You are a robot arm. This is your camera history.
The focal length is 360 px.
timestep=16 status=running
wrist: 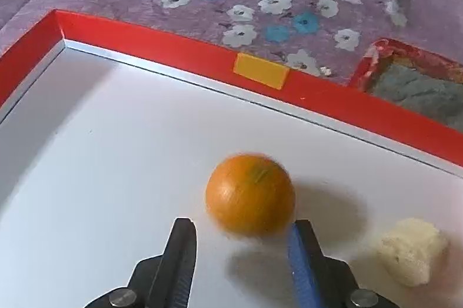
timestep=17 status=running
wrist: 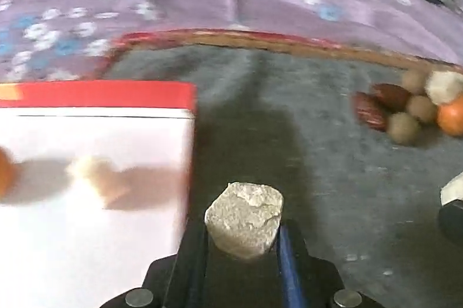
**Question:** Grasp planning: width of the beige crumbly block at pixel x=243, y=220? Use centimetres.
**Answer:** 2.4 centimeters

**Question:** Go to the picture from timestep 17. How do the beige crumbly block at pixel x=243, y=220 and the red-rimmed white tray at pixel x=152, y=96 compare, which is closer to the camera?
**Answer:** the beige crumbly block

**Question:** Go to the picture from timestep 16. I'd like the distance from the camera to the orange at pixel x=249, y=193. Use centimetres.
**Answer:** 12.5 centimeters

